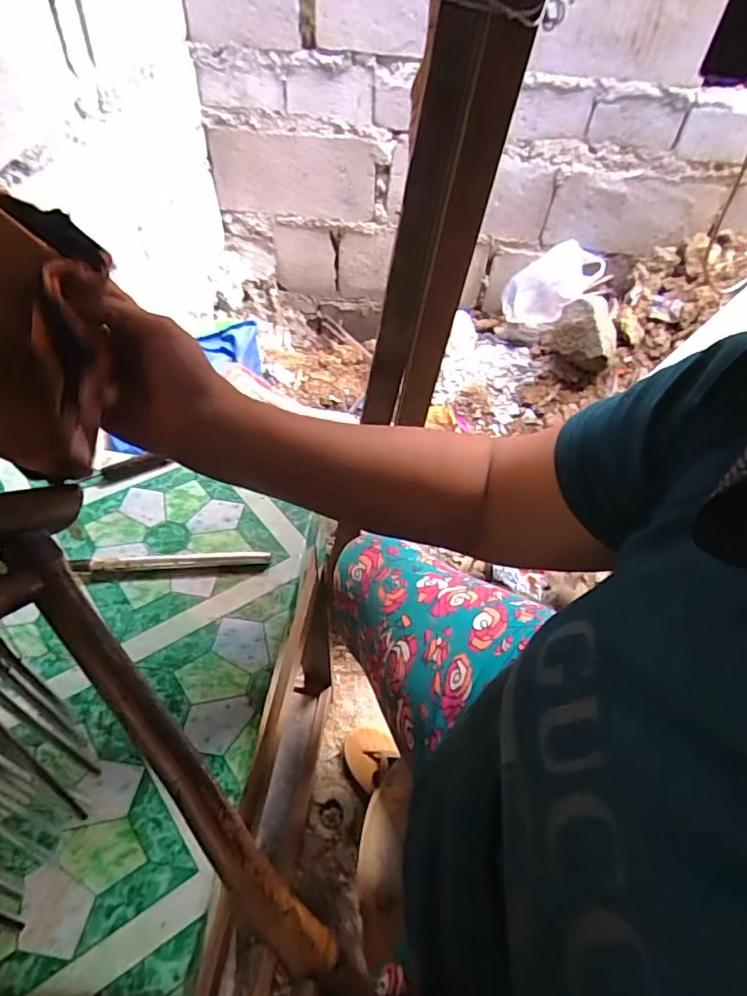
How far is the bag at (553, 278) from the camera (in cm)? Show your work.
Edge pixels: (508, 321), (586, 250)
Real span ≈ 26.8 cm
Span in the image = √((586 − 508)² + (321 − 250)²) = 105 px
Focal length ≈ 560 px
Distance = focal length × real span / span in the image = 560 × 26.8 / 105 = 142.9 cm
